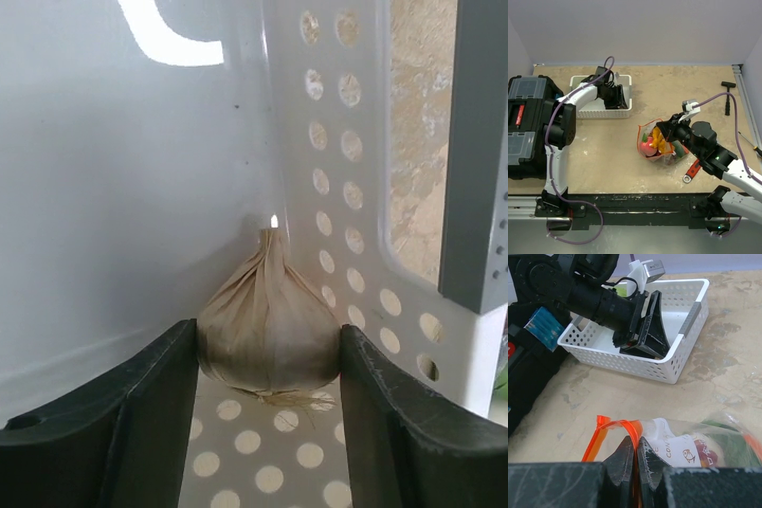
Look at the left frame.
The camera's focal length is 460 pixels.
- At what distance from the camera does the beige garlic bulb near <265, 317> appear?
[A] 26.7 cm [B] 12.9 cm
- B
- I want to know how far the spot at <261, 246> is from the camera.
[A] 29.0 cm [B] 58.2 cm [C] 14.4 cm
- C
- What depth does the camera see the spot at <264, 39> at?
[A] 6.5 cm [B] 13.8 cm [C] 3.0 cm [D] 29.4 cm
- B
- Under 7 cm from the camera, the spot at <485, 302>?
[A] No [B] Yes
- A
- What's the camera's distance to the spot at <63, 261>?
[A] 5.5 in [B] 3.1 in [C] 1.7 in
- A
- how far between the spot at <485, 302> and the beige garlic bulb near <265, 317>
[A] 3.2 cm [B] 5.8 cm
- B
